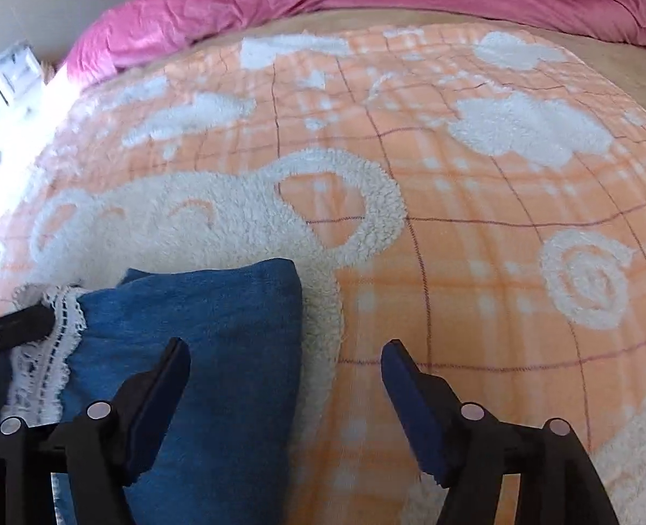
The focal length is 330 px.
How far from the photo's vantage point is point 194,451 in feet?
0.335

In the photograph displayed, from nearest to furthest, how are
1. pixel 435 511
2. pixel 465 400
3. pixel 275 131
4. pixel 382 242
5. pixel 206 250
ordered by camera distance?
1. pixel 435 511
2. pixel 465 400
3. pixel 382 242
4. pixel 206 250
5. pixel 275 131

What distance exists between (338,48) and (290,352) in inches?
13.44

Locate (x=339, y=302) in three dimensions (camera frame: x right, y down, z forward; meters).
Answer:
(0.008, 0.019, 0.155)

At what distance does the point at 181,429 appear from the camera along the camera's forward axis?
0.352 feet

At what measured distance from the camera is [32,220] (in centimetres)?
28.1

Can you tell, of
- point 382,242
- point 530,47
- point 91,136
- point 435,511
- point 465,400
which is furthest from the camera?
point 91,136

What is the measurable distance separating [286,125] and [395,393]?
8.81 inches

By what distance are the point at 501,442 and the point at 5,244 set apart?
498mm

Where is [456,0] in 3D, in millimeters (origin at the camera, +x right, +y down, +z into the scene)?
(251, -450, 407)

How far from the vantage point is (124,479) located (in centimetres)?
5.2

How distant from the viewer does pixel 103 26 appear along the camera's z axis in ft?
1.801

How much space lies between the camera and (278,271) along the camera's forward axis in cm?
14.3

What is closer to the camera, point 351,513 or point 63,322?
point 351,513

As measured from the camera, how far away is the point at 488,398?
11.5 cm

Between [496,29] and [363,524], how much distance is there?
53.5cm

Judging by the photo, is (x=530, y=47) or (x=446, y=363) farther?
(x=530, y=47)

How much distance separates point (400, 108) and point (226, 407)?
9.35 inches

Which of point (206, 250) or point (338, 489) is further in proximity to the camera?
point (206, 250)

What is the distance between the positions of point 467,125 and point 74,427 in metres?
0.272

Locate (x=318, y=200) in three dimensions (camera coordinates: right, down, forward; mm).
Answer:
(-2, -37, 198)

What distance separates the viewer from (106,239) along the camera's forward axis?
226 millimetres

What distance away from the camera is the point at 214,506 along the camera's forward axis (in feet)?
0.293
